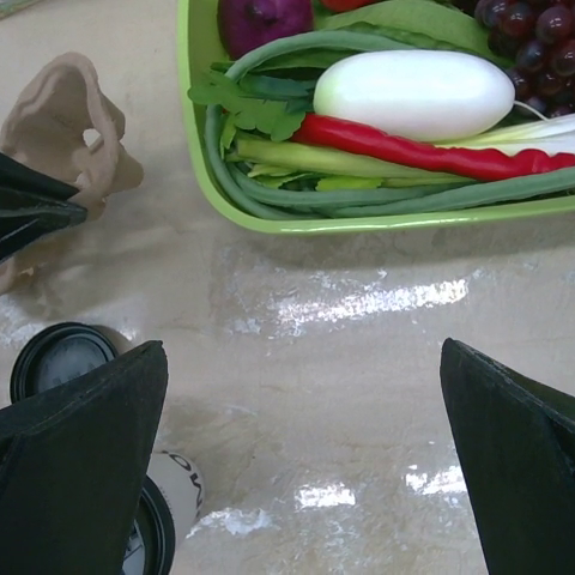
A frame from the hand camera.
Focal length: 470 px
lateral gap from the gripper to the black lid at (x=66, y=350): left by 20 centimeters
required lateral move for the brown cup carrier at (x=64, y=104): left
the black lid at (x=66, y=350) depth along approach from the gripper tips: 13 centimeters
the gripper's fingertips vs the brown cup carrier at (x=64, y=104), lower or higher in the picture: lower
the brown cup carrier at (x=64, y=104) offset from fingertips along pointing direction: 21 centimeters
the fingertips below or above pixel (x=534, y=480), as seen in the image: above
